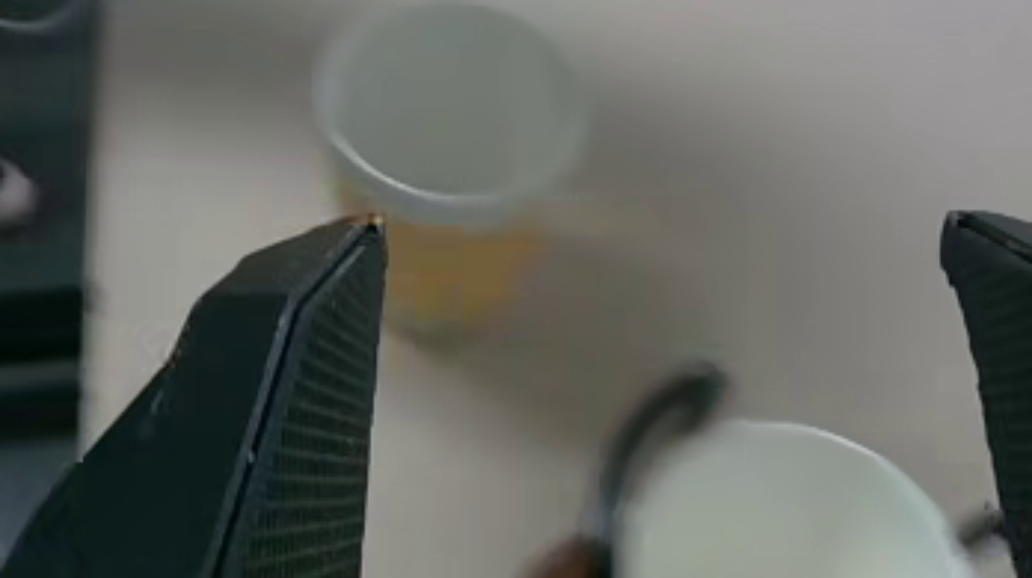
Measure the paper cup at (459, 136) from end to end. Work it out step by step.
Actual size: about 9.6 cm
Edge pixels: (416, 7), (512, 294)
Apparent size = sqrt((512 - 416)^2 + (294 - 7)^2) = 303 px
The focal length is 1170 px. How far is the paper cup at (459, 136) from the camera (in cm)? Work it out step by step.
Depth = focal length * actual size / apparent size = 1170 * 9.6 / 303 = 37.1 cm
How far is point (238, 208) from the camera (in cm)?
39.0
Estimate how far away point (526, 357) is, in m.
0.374
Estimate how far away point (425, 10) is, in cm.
34.5
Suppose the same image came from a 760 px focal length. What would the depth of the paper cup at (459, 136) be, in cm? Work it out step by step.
Depth = focal length * actual size / apparent size = 760 * 9.6 / 303 = 24.1 cm
